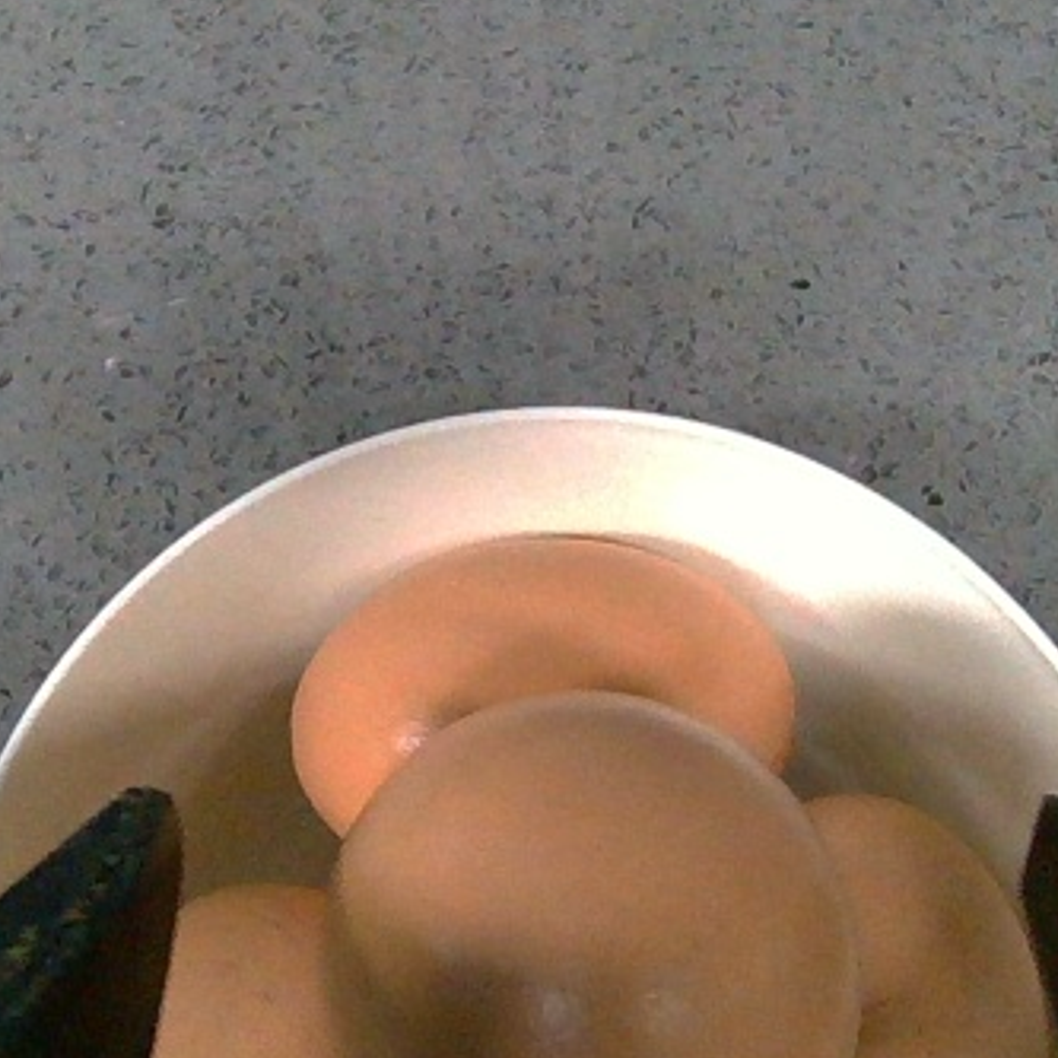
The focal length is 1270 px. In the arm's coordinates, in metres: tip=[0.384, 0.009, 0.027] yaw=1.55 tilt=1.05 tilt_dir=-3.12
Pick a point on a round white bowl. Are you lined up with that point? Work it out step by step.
Round white bowl: pixel (942, 703)
Spot straight below the gripper: (581, 831)
Offset right in the image: about 0.039 m
Offset up in the image: about 0.022 m
Image right, in the arm's axes = (cos(yaw), sin(yaw)) = (cos(1.55), sin(1.55)) = (0.021, 1.000)
Image up, in the arm's axes = (-sin(yaw), cos(yaw)) = (-1.000, 0.021)
Move = offset right * image right + offset up * image up = 0.039 * (0.021, 1.000) + 0.022 * (-1.000, 0.021) = (-0.021, 0.039) m
Target = tip + move = (0.384, 0.009) + (-0.021, 0.039) = (0.363, 0.048) m
Length of the move = sqrt((-0.021)^2 + 0.039^2) = 0.044 m
Lined up (within 0.02 m)? 0.044 >= 0.02, so no
